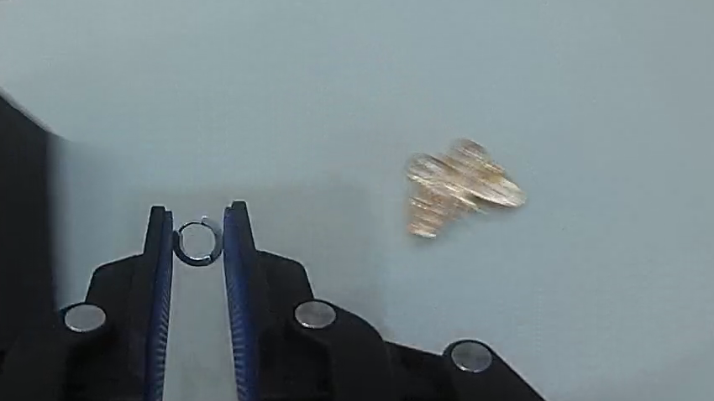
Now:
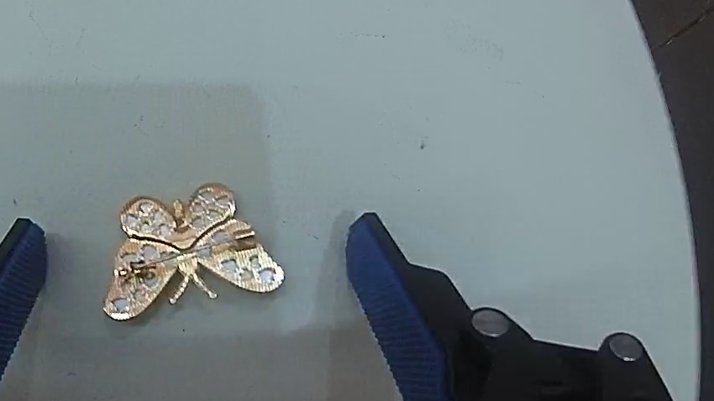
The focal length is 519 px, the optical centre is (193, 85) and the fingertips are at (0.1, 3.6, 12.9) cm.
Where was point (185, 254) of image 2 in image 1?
[457, 186]
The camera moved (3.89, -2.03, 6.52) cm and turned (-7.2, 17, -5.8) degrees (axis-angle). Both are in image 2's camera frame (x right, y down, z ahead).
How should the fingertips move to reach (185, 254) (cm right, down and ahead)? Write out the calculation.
Same point in image 1: (457, 186)
Lens distortion: too large to triangulate
Depth by eye ≈ 11.8 cm
Right of the camera ≈ -0.2 cm
Down from the camera ≈ 4.0 cm
Offset = (right, down, depth) − fingertips = (-0.2, 4.0, 11.8) − (0.1, 3.6, 12.9) = (-0.3, 0.4, -1.1) cm
Is that point where the fingertips would close? yes
